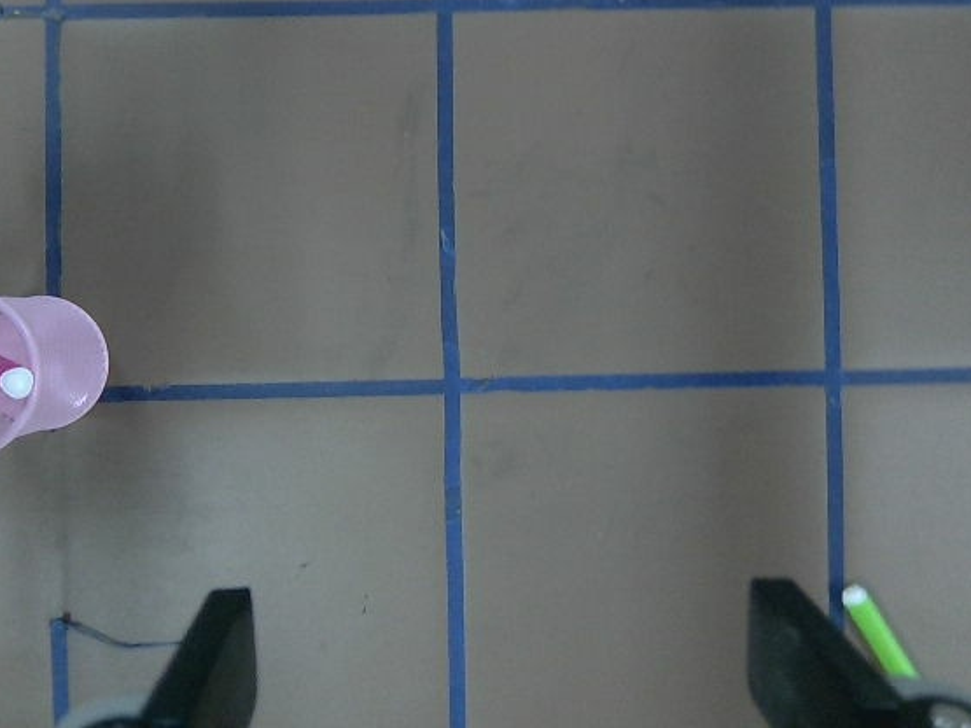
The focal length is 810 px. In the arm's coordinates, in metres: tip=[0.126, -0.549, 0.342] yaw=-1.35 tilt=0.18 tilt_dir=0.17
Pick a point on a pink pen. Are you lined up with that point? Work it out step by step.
Pink pen: pixel (9, 385)
Going straight down, the gripper lands at: (454, 437)
Offset right in the image: about -0.213 m
Offset up in the image: about 0.041 m
Image right, in the arm's axes = (cos(yaw), sin(yaw)) = (cos(-1.35), sin(-1.35)) = (0.219, -0.976)
Image up, in the arm's axes = (-sin(yaw), cos(yaw)) = (0.976, 0.219)
Move = offset right * image right + offset up * image up = -0.213 * (0.219, -0.976) + 0.041 * (0.976, 0.219) = (-0.007, 0.217) m
Goal = tip + move = (0.126, -0.549) + (-0.007, 0.217) = (0.119, -0.332) m
Length of the move = sqrt((-0.007)^2 + 0.217^2) = 0.217 m
Lined up (within 0.02 m)? 0.217 >= 0.02, so no
